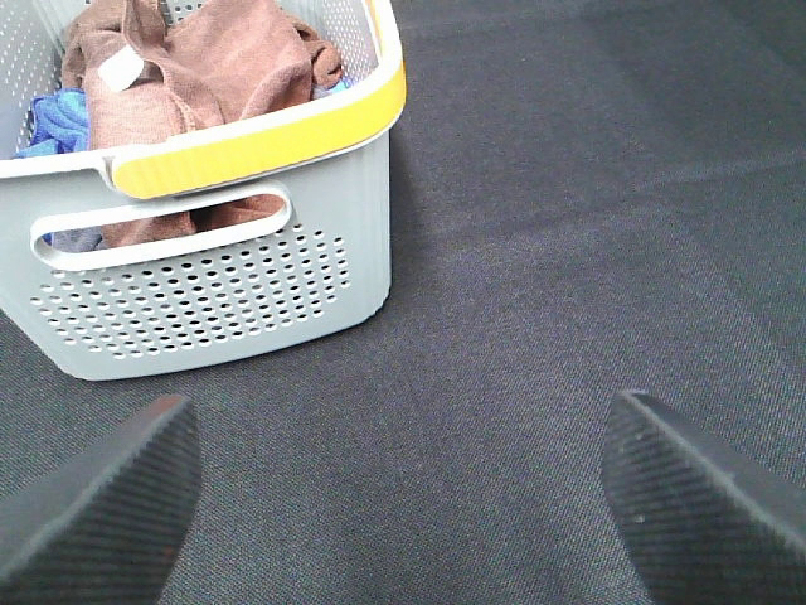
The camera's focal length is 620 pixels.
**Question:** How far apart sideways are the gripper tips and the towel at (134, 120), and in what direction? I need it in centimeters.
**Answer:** Should be 18.5 cm to the left.

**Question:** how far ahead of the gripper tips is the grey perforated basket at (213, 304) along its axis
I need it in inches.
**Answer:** 9.3 in more.

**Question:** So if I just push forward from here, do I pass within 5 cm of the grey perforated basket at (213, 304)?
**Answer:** No

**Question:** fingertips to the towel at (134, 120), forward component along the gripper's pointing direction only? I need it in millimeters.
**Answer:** Estimated 358 mm.

